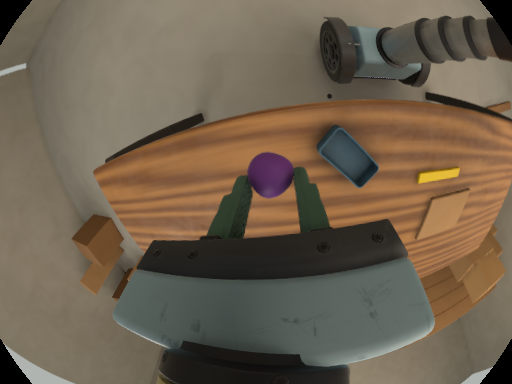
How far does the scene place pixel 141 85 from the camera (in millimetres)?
933

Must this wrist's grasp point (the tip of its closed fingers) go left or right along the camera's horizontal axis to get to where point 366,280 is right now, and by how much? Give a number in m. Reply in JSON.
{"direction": "right", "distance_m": 0.018}

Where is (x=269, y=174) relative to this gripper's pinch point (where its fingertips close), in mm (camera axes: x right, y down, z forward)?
(-4, -3, -24)

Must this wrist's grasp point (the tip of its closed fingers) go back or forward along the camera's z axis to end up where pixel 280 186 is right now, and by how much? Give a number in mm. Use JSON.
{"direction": "back", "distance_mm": 22}

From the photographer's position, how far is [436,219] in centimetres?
33.0

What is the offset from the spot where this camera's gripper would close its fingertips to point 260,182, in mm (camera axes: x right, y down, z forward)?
(-10, 2, -19)

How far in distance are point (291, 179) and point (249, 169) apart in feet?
0.112

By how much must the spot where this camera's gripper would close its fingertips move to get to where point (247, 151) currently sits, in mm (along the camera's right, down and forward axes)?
(-29, -65, 167)

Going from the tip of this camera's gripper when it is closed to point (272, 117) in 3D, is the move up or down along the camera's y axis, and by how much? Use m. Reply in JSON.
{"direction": "up", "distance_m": 0.116}

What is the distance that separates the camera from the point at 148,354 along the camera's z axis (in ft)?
7.622

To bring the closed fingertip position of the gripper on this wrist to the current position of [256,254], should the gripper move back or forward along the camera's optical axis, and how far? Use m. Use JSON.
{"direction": "back", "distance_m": 0.091}

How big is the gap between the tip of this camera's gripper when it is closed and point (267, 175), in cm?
2.4

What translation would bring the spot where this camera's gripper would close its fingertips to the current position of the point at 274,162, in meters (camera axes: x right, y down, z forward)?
(0.000, -0.012, -0.023)

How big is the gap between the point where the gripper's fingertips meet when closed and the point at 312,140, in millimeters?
185

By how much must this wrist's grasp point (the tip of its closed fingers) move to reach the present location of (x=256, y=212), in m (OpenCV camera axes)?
(-0.013, 0.055, 0.242)

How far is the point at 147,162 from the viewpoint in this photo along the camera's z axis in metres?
0.353

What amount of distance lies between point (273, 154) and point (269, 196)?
0.033m

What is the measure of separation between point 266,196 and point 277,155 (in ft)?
0.108

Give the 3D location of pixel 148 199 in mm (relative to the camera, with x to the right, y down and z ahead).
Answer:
(-286, 20, 414)

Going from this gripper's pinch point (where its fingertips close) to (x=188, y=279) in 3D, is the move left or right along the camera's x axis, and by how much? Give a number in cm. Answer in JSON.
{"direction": "left", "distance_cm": 3.8}
